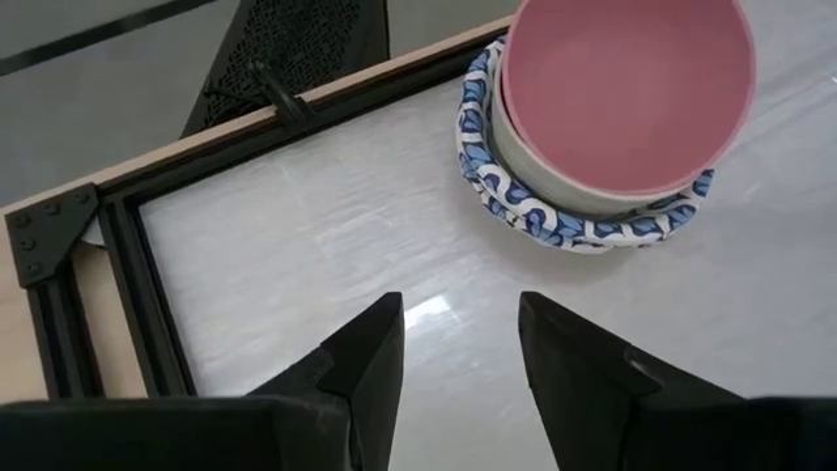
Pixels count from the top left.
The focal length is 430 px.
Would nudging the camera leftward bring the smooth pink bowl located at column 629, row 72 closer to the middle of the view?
No.
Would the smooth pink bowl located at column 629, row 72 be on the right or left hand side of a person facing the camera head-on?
Left.
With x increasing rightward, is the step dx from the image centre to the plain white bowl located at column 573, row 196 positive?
Yes.
